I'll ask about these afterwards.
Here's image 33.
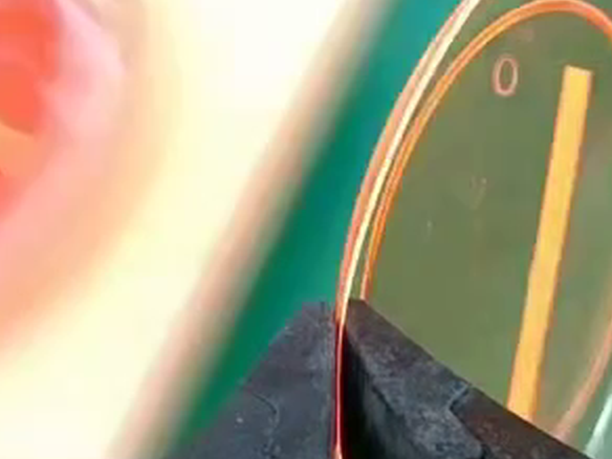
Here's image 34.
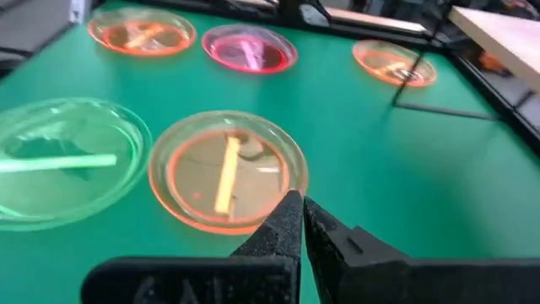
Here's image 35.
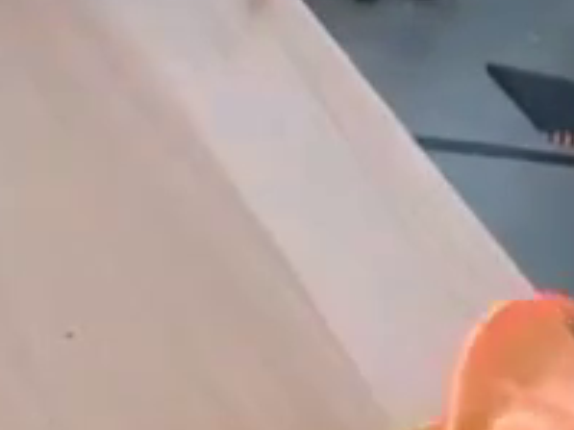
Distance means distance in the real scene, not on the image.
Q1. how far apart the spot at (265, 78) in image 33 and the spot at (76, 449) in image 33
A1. Somewhere around 10.0 cm.

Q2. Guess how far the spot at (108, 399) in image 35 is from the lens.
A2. Its depth is about 17.1 cm.

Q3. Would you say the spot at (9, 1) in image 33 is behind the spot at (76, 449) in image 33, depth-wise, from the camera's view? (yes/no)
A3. Yes.

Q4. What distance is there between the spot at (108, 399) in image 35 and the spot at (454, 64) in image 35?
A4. Around 324.5 cm, point to point.

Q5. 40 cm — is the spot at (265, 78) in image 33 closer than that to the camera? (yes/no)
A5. Yes.

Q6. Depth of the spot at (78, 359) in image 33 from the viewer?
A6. About 14.0 cm from the camera.

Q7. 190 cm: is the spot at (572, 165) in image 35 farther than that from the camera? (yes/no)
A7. Yes.

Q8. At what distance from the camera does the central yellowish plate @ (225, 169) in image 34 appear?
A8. The camera is 28.3 cm from the central yellowish plate @ (225, 169) in image 34.

